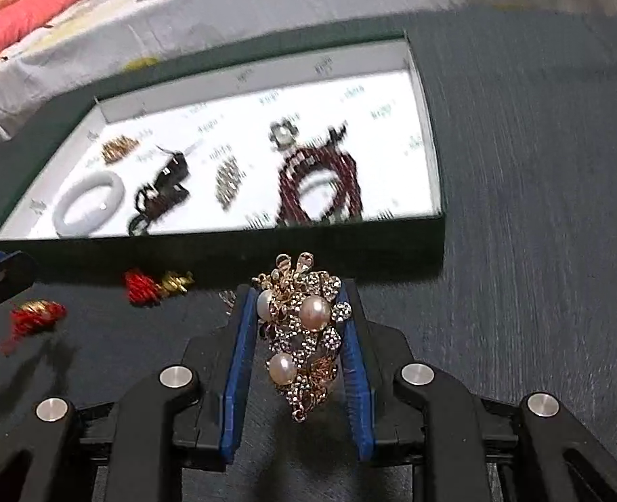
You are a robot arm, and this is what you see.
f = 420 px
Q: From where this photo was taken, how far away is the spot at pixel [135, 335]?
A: about 21.2 centimeters
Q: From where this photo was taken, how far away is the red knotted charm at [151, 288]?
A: about 22.0 centimeters
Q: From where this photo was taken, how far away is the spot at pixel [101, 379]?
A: about 19.6 centimeters
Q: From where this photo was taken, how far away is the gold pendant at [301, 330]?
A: about 11.6 centimeters
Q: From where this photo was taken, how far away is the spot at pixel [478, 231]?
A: about 20.3 centimeters
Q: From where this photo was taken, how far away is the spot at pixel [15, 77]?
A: about 66.2 centimeters
